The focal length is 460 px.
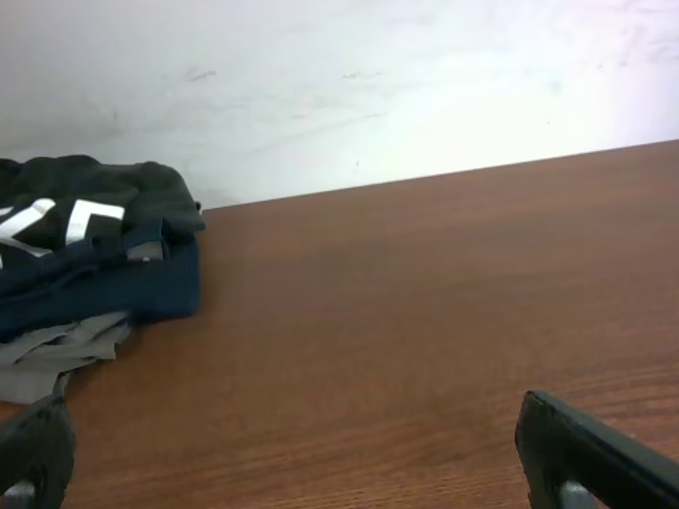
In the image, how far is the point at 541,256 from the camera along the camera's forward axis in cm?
45.6

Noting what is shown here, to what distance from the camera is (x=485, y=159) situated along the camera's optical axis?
0.653 metres

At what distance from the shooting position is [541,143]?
0.659m

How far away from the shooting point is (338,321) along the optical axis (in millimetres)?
389

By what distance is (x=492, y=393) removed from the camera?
0.315 metres

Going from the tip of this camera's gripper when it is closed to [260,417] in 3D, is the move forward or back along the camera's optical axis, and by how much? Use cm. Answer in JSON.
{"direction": "forward", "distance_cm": 21.0}

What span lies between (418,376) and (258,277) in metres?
0.195

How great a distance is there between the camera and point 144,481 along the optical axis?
268 millimetres

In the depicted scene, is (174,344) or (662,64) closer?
(174,344)

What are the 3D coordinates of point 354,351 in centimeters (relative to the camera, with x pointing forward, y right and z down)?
(35.7, 1.1, 7.5)

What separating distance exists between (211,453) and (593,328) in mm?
293

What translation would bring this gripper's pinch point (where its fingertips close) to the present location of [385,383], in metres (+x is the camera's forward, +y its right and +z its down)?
(0.232, 0.041, 0.057)

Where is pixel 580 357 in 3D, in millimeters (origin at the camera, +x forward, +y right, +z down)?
(339, 170, 73)

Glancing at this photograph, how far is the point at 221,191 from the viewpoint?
604 millimetres

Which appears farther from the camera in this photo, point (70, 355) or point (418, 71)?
point (418, 71)

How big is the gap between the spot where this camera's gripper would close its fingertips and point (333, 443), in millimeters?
209

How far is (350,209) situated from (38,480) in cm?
50.9

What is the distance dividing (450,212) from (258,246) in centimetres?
22.7

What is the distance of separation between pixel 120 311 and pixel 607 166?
61.8 cm

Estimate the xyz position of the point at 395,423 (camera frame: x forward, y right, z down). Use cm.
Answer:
(29.7, 3.5, 10.8)

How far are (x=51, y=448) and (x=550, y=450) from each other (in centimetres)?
9.3

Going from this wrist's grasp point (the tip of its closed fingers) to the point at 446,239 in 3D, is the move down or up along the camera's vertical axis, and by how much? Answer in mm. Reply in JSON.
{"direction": "up", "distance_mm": 50}

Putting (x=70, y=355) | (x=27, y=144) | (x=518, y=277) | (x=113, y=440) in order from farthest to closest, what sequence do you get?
(x=27, y=144)
(x=518, y=277)
(x=70, y=355)
(x=113, y=440)

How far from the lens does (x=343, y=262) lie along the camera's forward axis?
1.540ft

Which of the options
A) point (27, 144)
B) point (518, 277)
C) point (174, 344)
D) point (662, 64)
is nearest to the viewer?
point (174, 344)

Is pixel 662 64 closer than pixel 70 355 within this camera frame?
No

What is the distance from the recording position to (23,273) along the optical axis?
0.334 m
